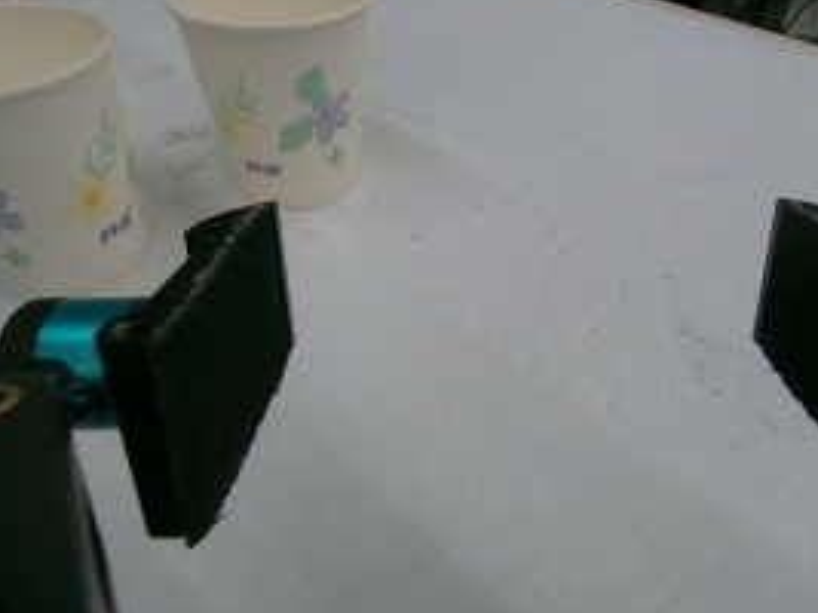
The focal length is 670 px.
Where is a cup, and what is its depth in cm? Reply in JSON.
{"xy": [289, 151], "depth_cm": 25.3}
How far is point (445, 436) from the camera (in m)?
0.196
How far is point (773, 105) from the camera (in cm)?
36.7
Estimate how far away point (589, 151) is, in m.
0.321
